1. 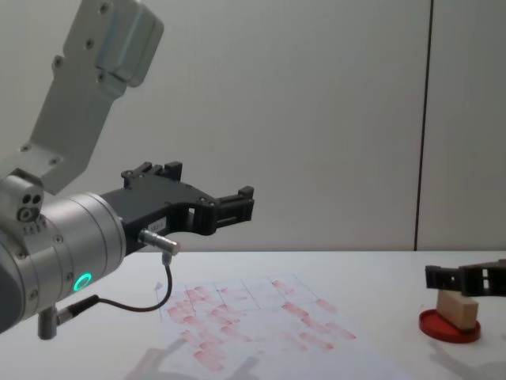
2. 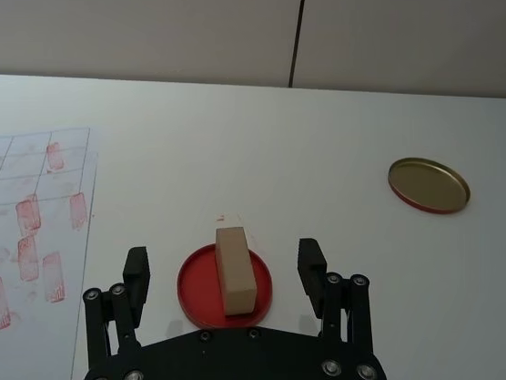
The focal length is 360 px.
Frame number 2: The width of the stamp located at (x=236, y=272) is 21 millimetres.
